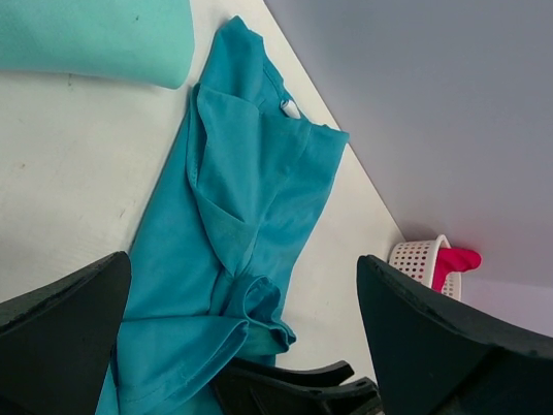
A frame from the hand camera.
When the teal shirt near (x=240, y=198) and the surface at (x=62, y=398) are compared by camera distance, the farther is the teal shirt near (x=240, y=198).
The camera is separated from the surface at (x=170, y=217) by 28.3 cm.
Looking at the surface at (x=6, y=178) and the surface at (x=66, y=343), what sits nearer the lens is the surface at (x=66, y=343).
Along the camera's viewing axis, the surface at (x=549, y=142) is 45.3 cm out.
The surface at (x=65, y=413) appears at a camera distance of 9.7 cm.
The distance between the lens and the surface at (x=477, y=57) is 37.6 cm.
